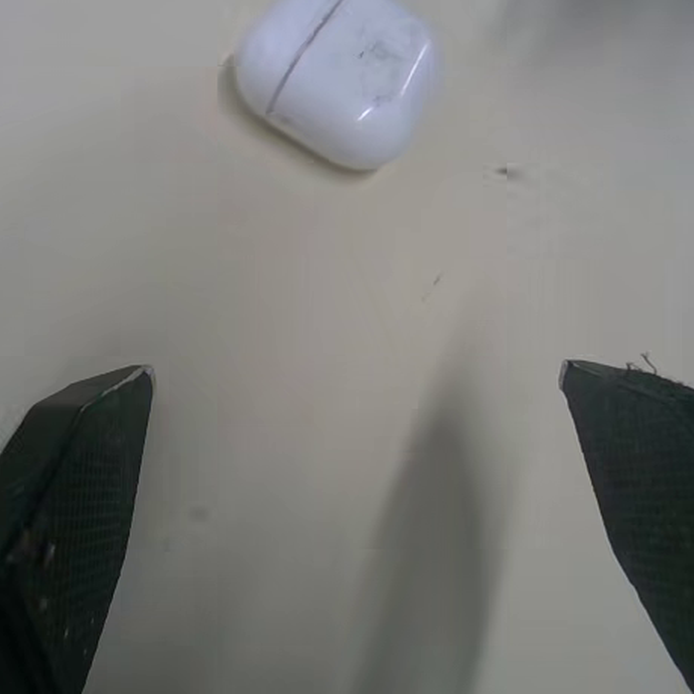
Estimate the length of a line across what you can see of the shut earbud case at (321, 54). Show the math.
Physical span ≈ 4.4 cm
Endpoints: (262, 17), (418, 116)
Apparent span = √((418 - 262)² + (116 - 17)²) = 185 px
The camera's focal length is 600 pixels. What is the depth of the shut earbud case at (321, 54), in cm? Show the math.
Depth = focal length · physical span / apparent span = 600 · 4.4 / 185 = 14.3 cm
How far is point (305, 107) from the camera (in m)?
0.138
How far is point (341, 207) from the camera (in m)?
0.154
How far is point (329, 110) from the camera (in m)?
0.138
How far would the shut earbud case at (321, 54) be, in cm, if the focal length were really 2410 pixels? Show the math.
Depth = focal length · physical span / apparent span = 2410 · 4.4 / 185 = 57.3 cm
